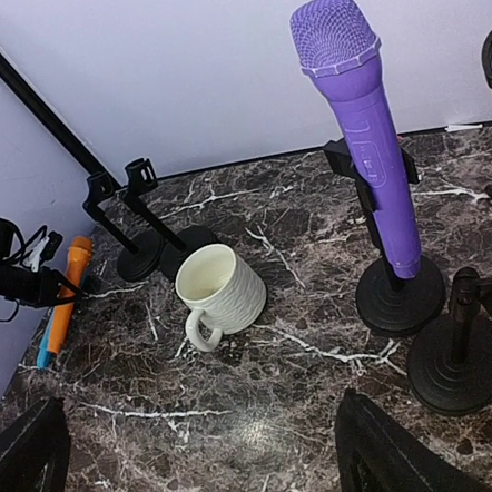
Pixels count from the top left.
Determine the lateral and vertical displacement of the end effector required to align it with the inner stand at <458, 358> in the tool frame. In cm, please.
You'd move 24.1 cm to the right and 15.1 cm down.
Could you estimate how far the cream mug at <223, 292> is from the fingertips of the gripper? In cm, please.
That's about 36.1 cm.
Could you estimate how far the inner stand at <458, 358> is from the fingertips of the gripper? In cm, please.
That's about 32.0 cm.
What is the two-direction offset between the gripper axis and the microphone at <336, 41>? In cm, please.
To center the microphone at <336, 41> on the tool axis, the gripper moves 6.8 cm to the right and 9.8 cm up.
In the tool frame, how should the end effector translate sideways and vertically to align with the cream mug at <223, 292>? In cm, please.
Aligning the claw with the cream mug at <223, 292> in the end effector's frame takes 2.4 cm to the right and 17.9 cm down.
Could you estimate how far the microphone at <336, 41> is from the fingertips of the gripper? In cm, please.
That's about 17.9 cm.
